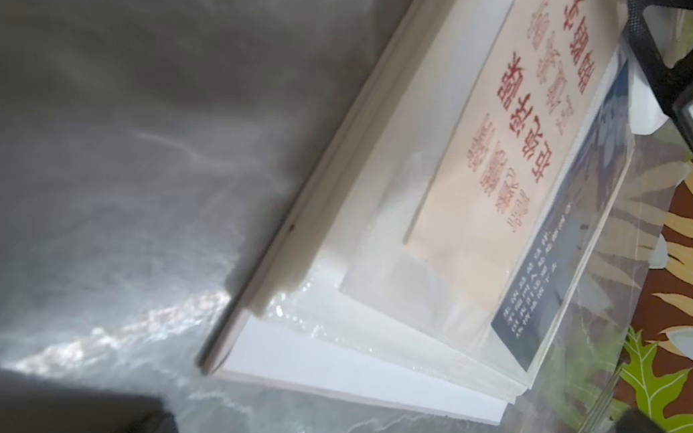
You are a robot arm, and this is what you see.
What's the spatial distance between point (352, 218) and point (98, 420) in millimetres? A rough figure will do.
=> 58 mm
For this image, determine the depth of point (49, 407). Give it in millimetres. A rough figure will do.
=> 74 mm
So how far away from us is point (560, 373) in this picture in millimetres? A rough figure will do.
=> 361 mm
What's the distance to point (218, 407) from the camera position in millimetres? A rough figure will do.
=> 99 mm
